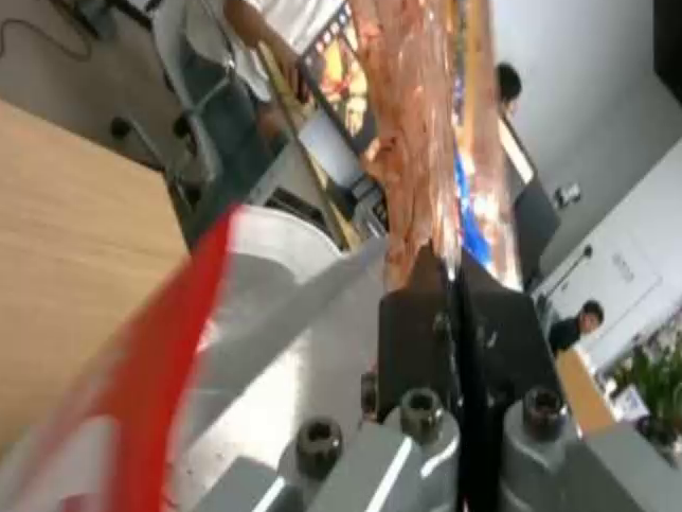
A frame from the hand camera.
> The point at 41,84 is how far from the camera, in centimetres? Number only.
216.3
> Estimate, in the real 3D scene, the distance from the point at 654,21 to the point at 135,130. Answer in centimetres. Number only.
506.2
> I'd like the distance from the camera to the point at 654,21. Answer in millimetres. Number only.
4995
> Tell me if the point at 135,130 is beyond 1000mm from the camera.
yes
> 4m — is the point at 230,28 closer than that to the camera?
yes
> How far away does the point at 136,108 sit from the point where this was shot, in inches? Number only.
102.5
